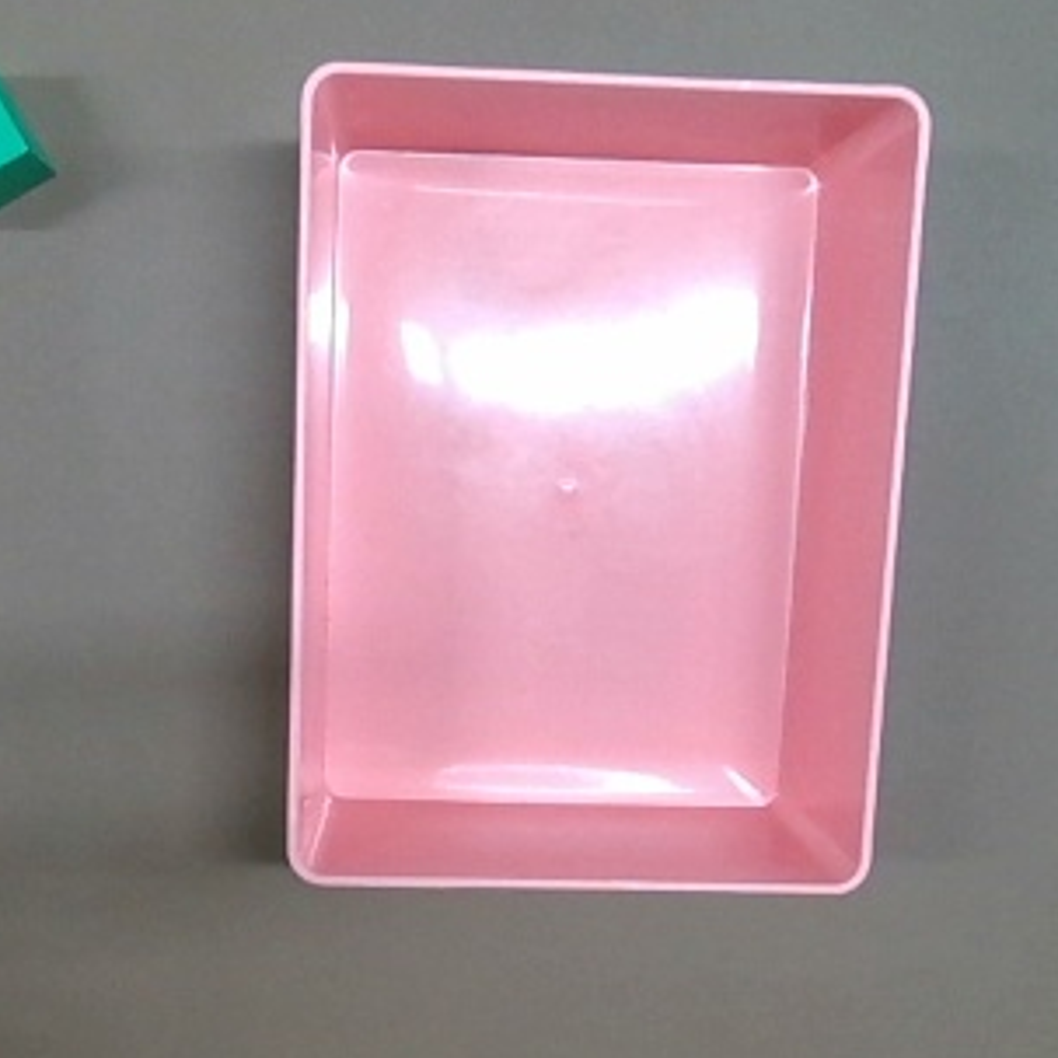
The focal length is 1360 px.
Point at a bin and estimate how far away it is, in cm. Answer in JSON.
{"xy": [312, 480], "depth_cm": 57.7}
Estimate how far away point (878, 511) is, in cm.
55.2
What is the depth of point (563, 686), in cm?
64.5
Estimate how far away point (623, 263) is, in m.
0.61
